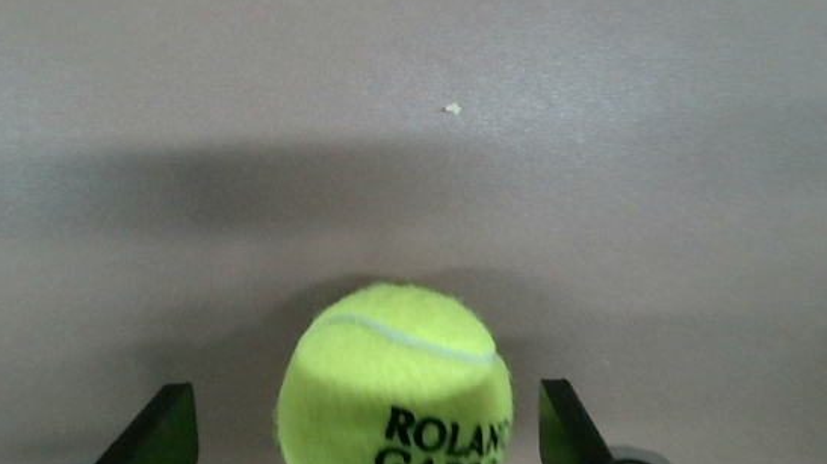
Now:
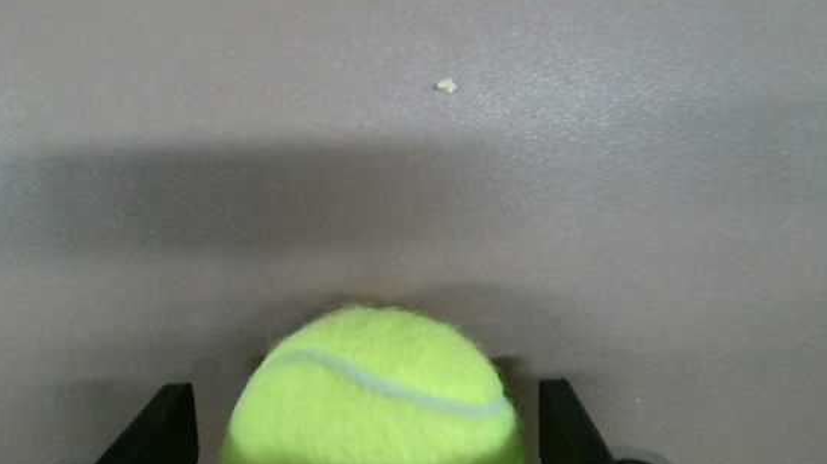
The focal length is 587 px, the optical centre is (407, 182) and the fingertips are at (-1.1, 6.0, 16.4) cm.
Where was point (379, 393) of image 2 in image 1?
[403, 344]
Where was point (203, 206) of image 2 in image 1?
[231, 198]
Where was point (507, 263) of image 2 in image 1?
[500, 252]
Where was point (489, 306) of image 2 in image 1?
[485, 285]
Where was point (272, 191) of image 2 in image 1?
[296, 187]
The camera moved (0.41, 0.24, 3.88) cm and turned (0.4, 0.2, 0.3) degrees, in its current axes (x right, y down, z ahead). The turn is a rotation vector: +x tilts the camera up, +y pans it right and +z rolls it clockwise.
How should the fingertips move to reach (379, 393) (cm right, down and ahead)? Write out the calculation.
Match in image 1: (403, 344)
Lens distortion: small
Corrected for the turn = (403, 344) rotated by (-0.4, -0.2, -0.3) degrees = (402, 348)
Disparity in y = 348 - 393 = -45 px
Pixels from centre = 348 - 182 = 166 px
Depth = (focal length · move down - pixels from centre · move ahead) / disparity = (587 · 0.24 - 166 · 3.88) / (-45) = (140.88 - 644.08) / (-45) = -503.2 / (-45) = 11.2 cm
Right of the camera = (x - centre x) · depth / focal length = (379 - 407) · 11.2 / 587 = -0.5 cm
Down from the camera = (y - centre y) · depth / focal length = (393 - 182) · 11.2 / 587 = 4.0 cm
From the fingertips = (right, down, depth) - fingertips = (-0.5, 4.0, 11.2) - (-1.1, 6.0, 16.4) = (0.6, -2.0, -5.2) cm
Between the fingers? no
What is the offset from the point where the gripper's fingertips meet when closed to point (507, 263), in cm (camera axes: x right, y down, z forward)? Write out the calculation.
Match in image 1: (500, 252)
Lens distortion: small
Corrected for the turn = (500, 252) rotated by (-0.4, -0.2, -0.3) degrees = (498, 256)
Disparity in x = 498 - 507 = -9 px, too small to triangulate
Estimated depth ≈ 15.9 cm
Right of the camera = (x - centre x) · depth / focal length = (507 - 407) · 15.9 / 587 = 2.7 cm
Down from the camera = (y - centre y) · depth / focal length = (263 - 182) · 15.9 / 587 = 2.2 cm
From the fingertips = (right, down, depth) - fingertips = (2.7, 2.2, 15.9) - (-1.1, 6.0, 16.4) = (3.8, -3.8, -0.5) cm
Between the fingers? no
